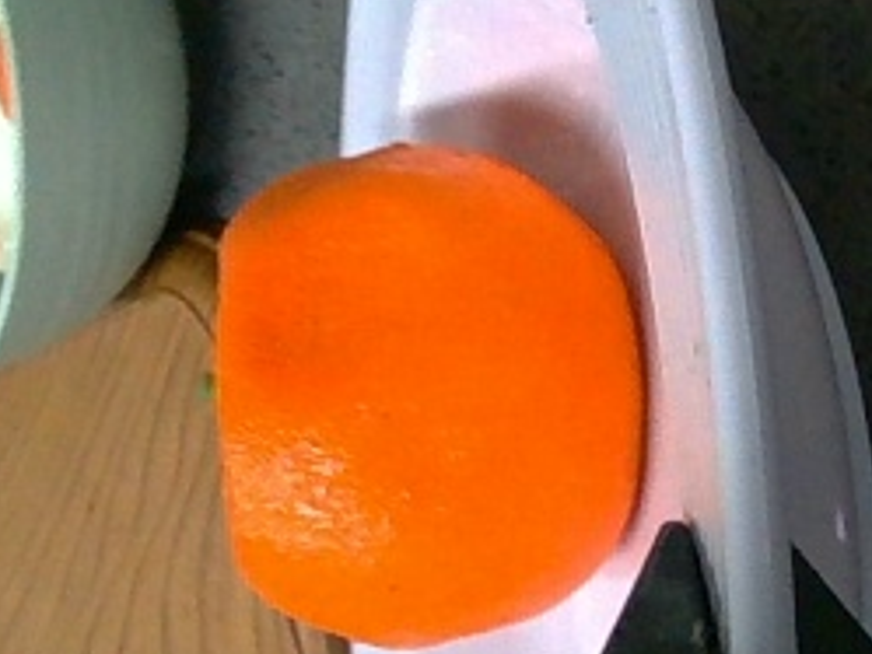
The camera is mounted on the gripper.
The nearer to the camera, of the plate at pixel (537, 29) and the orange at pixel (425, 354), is the orange.
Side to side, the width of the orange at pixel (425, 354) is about 49 mm.
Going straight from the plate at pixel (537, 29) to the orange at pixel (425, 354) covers 50 mm.
